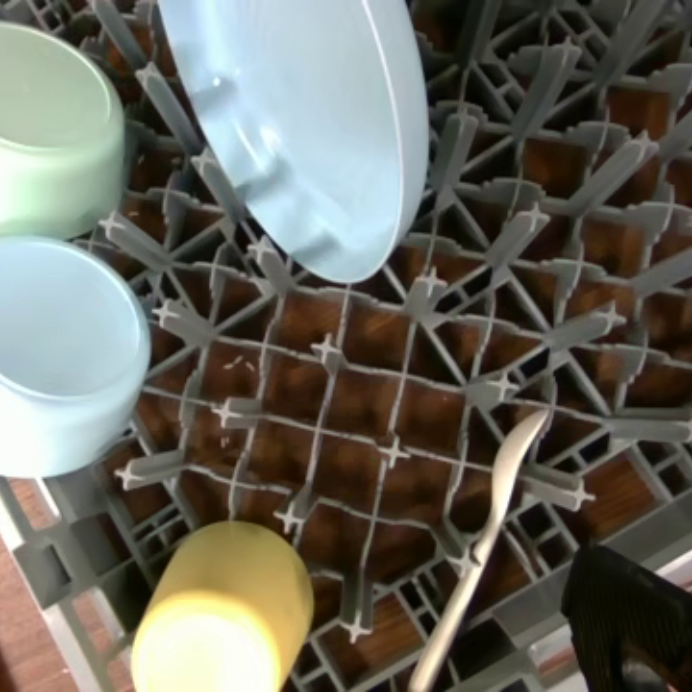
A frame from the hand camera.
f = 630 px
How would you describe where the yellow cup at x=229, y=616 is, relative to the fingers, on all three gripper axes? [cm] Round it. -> left: 2 cm, down: 11 cm, forward: 9 cm
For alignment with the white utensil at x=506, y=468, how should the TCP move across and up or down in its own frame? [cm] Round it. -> right: 11 cm, down: 11 cm
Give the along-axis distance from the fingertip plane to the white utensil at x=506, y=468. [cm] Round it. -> 17 cm
